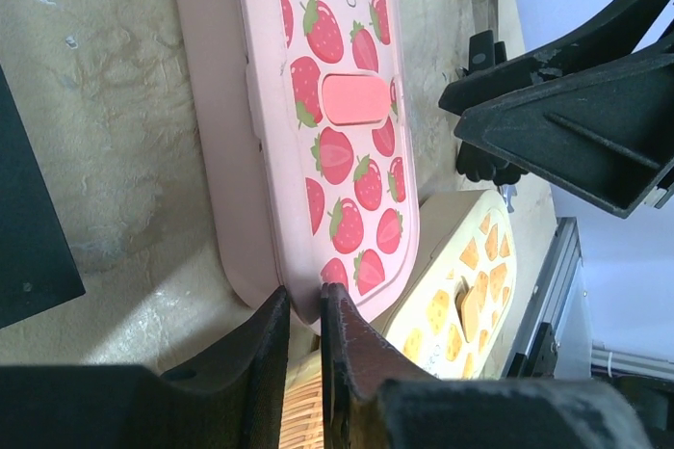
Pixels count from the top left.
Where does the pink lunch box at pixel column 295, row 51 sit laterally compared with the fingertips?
Left 0.005 m
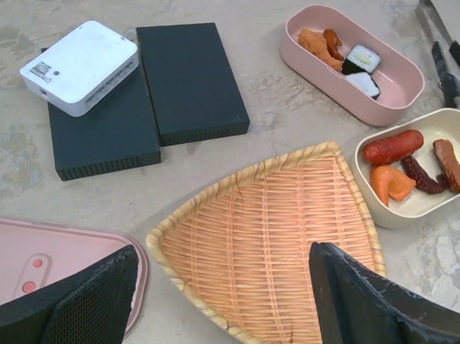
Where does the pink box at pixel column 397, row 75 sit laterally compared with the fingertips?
Right 0.210 m
